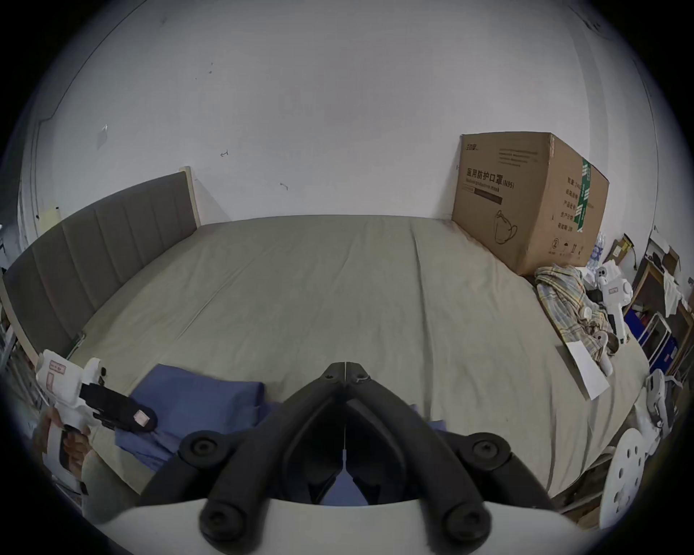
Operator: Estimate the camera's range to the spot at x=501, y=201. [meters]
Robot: It's about 0.613 meters away.
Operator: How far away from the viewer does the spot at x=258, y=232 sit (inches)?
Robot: I'd say 32.8 inches.
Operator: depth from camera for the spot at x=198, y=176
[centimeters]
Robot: The depth is 89.9 centimeters.
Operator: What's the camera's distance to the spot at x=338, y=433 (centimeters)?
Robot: Somewhere near 7.2 centimeters.
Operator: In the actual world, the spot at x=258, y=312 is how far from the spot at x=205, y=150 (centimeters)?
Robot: My estimate is 107.6 centimeters.
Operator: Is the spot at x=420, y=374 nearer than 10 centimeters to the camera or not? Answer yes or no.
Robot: no
